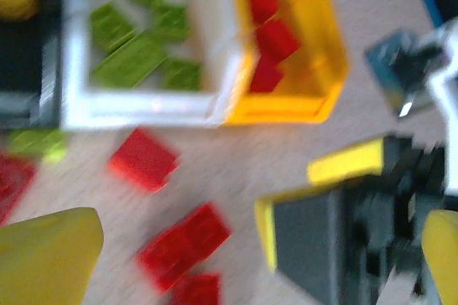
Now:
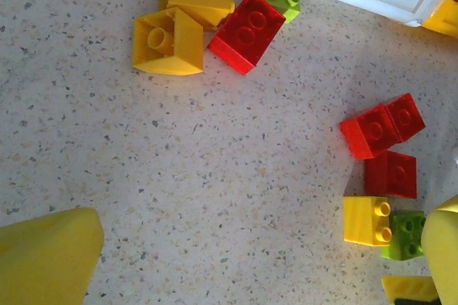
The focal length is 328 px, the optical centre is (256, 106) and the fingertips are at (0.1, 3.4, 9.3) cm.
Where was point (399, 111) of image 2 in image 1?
[198, 226]
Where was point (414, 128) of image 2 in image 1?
[218, 239]
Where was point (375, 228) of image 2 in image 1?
out of view
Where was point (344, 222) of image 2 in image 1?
out of view
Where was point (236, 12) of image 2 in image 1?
out of view
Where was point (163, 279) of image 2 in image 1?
out of view
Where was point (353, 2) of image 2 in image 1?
[131, 124]
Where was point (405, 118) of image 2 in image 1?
[205, 232]
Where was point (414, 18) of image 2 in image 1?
[213, 120]
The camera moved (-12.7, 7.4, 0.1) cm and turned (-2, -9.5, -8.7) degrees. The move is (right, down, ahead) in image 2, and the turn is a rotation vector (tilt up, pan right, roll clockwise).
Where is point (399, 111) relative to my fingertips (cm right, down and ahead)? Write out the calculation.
Same point in image 1: (198, 226)
Lens distortion: small
Corrected for the turn = (198, 226) rotated by (2, 9.5, 8.7) degrees = (237, 205)
Parallax in x = 237 - 399 = -162 px
Pixels from centre = 237 - 256 = -19 px
Depth = (focal length * move right - pixels from centre * move ahead) / parallax = (328 * (-12.7) - (-19) * 0.1) / (-162) = (-4165.6 - (-1.9)) / (-162) = -4163.7 / (-162) = 25.7 cm
Right of the camera = (x - centre x) * depth / focal length = (399 - 256) * 25.7 / 328 = 11.2 cm
Down from the camera = (y - centre y) * depth / focal length = (111 - 106) * 25.7 / 328 = 0.4 cm
From the fingertips = (right, down, depth) - fingertips = (11.2, 0.4, 25.7) - (0.1, 3.4, 9.3) = (11.1, -3.0, 16.4) cm
Between the fingers? no
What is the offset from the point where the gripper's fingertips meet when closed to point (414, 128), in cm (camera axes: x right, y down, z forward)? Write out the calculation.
Same point in image 1: (218, 239)
Lens distortion: small
Corrected for the turn = (218, 239) rotated by (2, 9.5, 8.7) degrees = (254, 222)
Parallax in x = 254 - 414 = -160 px
Pixels from centre = 254 - 256 = -2 px
Depth = (focal length * move right - pixels from centre * move ahead) / parallax = (328 * (-12.7) - (-2) * 0.1) / (-160) = (-4165.6 - (-0.2)) / (-160) = -4165.4 / (-160) = 26.0 cm
Right of the camera = (x - centre x) * depth / focal length = (414 - 256) * 26.0 / 328 = 12.5 cm
Down from the camera = (y - centre y) * depth / focal length = (128 - 106) * 26.0 / 328 = 1.7 cm
From the fingertips = (right, down, depth) - fingertips = (12.5, 1.7, 26.0) - (0.1, 3.4, 9.3) = (12.4, -1.7, 16.7) cm
Between the fingers? no
